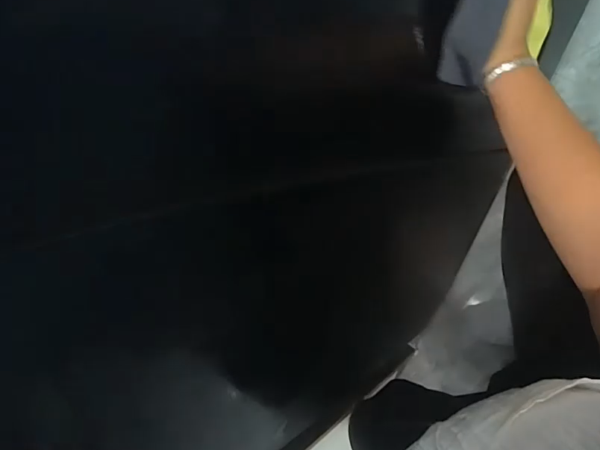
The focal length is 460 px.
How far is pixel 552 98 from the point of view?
326 millimetres

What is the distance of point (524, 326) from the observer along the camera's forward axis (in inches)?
18.81

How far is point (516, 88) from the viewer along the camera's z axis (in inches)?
13.47

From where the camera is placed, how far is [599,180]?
0.957 feet

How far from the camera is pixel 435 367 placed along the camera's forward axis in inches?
37.18

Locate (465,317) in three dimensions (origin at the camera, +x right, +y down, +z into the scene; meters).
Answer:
(0.331, 0.187, 0.872)

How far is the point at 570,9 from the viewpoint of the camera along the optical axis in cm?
60.4

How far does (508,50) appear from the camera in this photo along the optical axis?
13.34 inches

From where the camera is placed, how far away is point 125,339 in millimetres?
1359

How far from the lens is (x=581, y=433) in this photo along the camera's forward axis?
171 millimetres
